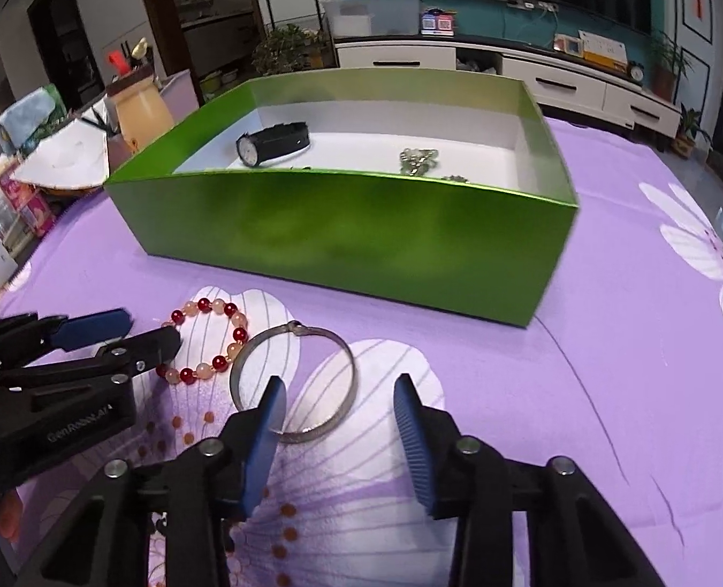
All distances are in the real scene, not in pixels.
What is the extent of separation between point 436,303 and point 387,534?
0.356 feet

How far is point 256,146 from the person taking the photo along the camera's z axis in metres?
0.27

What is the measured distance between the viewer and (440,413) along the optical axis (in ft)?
0.31

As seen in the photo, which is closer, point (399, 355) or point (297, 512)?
point (297, 512)

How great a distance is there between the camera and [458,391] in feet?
0.45

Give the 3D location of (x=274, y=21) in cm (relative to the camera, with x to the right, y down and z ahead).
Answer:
(-49.5, -168.5, 145.6)

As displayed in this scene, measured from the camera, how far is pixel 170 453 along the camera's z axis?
0.410 ft

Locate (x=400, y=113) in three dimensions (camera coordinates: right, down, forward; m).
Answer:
(0.039, -0.172, 0.280)

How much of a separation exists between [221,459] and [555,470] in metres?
0.09

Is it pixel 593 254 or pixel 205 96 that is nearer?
pixel 593 254

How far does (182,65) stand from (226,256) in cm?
280.7

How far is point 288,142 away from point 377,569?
315 millimetres

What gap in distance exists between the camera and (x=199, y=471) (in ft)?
0.21

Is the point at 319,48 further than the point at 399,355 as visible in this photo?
Yes

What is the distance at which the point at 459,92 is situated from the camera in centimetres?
24.4

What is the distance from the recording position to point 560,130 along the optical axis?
317mm

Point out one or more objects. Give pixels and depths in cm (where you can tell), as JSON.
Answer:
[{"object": "green box", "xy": [344, 231], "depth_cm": 14.3}, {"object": "black watch", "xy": [273, 144], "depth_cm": 27.2}, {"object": "silver bangle", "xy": [344, 351]}, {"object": "white cabinet", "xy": [577, 93], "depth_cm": 121.1}, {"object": "brown lid", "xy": [130, 80], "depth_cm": 24.3}]

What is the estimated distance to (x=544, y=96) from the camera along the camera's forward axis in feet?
4.26
